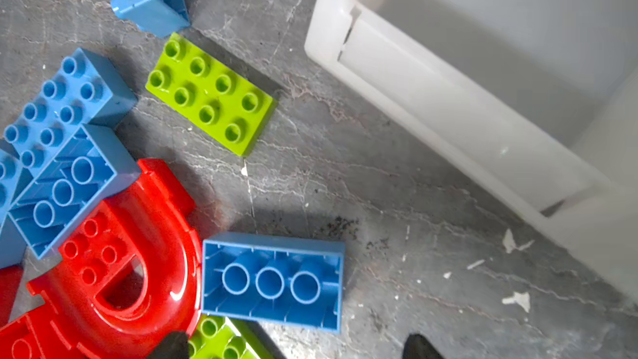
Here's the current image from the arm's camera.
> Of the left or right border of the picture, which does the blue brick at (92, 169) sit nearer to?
left
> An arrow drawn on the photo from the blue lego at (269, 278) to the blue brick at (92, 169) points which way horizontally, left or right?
left
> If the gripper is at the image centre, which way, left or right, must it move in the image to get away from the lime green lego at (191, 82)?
right
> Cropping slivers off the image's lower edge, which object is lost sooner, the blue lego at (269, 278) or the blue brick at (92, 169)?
the blue lego
